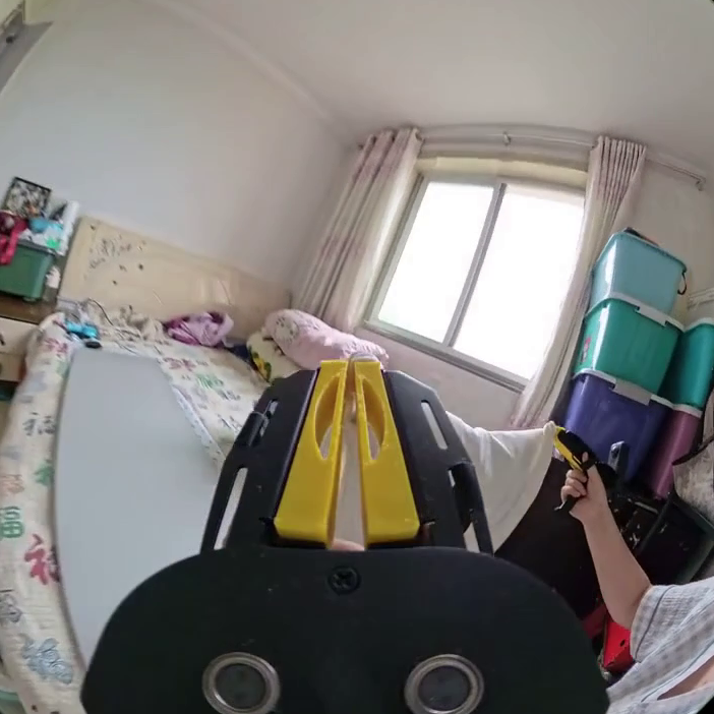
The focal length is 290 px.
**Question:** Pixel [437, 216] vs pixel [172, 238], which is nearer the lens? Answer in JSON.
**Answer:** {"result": "pixel [172, 238]"}

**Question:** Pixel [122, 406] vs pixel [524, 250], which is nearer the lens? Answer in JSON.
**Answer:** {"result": "pixel [122, 406]"}

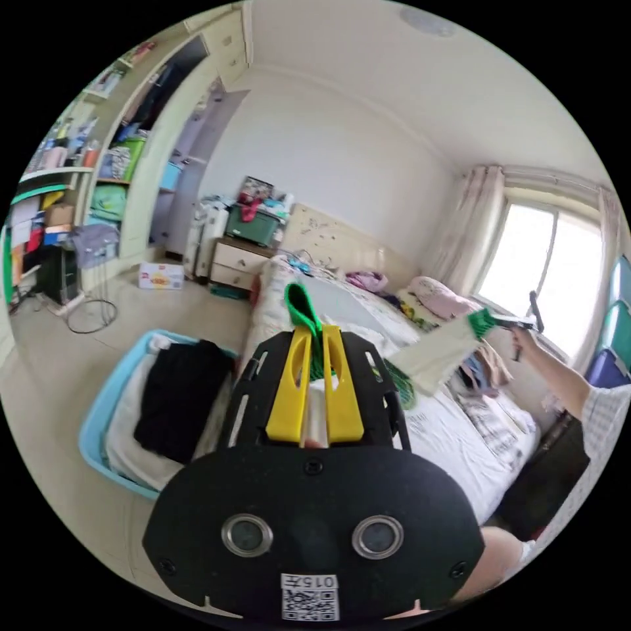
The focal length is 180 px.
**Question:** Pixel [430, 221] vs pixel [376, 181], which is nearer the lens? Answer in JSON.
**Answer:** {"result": "pixel [376, 181]"}

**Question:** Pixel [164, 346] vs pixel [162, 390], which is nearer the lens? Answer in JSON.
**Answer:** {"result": "pixel [162, 390]"}

